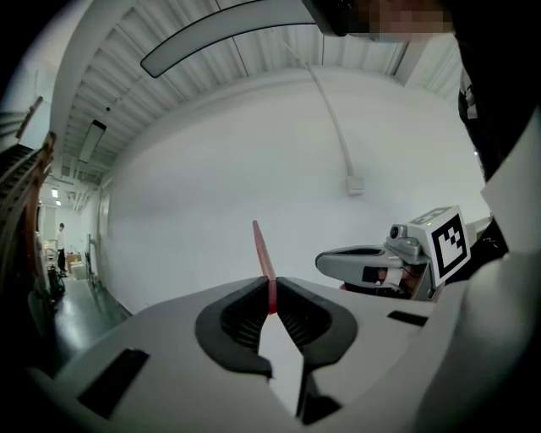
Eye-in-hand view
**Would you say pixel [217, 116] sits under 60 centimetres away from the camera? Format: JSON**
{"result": false}

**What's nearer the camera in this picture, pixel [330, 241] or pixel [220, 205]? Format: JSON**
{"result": "pixel [330, 241]"}

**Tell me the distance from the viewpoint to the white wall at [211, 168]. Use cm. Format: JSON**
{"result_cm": 76.0}

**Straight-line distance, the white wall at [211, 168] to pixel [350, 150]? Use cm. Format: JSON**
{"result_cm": 83.9}

